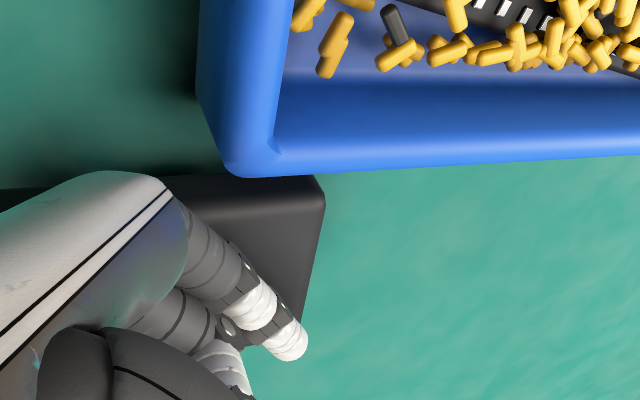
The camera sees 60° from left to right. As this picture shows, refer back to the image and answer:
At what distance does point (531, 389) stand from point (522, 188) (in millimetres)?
324

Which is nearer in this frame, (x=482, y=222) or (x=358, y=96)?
(x=358, y=96)

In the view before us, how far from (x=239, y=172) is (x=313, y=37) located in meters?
0.069

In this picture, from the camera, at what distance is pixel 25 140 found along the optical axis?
0.222m

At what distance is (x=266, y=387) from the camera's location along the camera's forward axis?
0.401 metres

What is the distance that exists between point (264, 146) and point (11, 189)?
0.335ft

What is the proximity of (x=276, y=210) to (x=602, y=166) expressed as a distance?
0.847ft

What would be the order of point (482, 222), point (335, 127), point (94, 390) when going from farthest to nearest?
point (482, 222)
point (335, 127)
point (94, 390)

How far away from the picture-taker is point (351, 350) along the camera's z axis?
0.411 metres

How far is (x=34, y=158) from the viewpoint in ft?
0.750

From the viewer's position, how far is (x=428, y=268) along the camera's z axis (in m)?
0.380

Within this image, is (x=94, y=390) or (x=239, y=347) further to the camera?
(x=239, y=347)

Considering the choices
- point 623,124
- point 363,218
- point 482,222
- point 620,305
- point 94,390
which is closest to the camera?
point 94,390

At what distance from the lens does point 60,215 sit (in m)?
0.118

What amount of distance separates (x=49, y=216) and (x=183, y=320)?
0.096 meters

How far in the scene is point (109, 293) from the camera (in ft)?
0.377

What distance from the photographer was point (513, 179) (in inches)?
13.86

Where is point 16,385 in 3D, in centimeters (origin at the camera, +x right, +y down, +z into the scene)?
(-4.6, 2.8, 8.3)

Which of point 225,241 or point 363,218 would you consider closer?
point 225,241

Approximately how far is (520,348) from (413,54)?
0.380 m

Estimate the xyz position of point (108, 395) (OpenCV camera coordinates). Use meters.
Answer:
(-0.036, 0.033, 0.094)

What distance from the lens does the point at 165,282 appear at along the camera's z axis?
0.480 ft

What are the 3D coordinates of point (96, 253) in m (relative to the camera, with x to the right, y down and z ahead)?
(-0.047, 0.011, 0.116)
